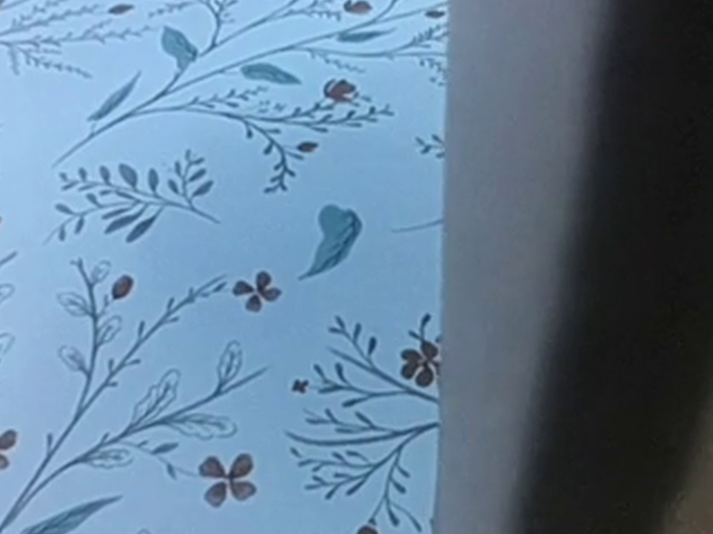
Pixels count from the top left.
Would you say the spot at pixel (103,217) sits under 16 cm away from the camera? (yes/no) no
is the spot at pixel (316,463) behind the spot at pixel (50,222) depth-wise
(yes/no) no
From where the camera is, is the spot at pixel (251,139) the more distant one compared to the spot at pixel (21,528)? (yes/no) yes
